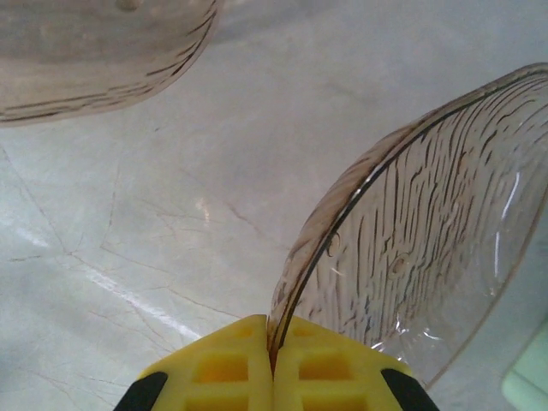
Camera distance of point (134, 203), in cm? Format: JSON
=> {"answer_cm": 16}
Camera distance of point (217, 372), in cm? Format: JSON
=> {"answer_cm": 7}
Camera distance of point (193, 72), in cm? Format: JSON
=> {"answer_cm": 15}
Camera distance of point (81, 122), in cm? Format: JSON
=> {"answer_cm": 14}
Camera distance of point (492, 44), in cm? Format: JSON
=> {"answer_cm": 20}
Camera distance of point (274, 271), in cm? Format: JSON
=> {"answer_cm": 19}
